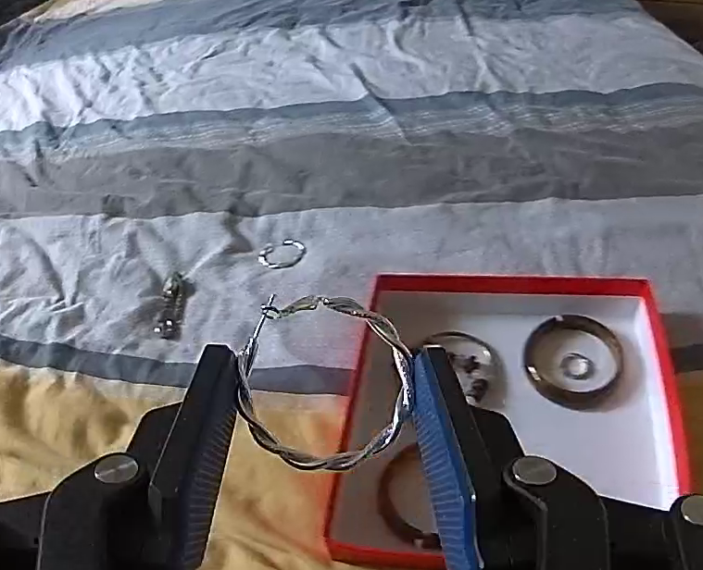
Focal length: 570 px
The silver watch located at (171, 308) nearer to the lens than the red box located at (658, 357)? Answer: No
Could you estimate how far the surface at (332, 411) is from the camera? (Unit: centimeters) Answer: Relative to the camera, the surface at (332, 411) sits at a depth of 38.2 cm.
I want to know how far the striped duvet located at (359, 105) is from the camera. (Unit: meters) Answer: The striped duvet located at (359, 105) is at a depth of 0.710 m.
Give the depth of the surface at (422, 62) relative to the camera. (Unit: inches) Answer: From where the picture was taken, the surface at (422, 62) is about 31.4 in away.
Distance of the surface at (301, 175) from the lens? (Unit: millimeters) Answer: Looking through the camera, the surface at (301, 175) is about 596 mm away.
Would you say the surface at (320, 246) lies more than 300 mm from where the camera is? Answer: Yes
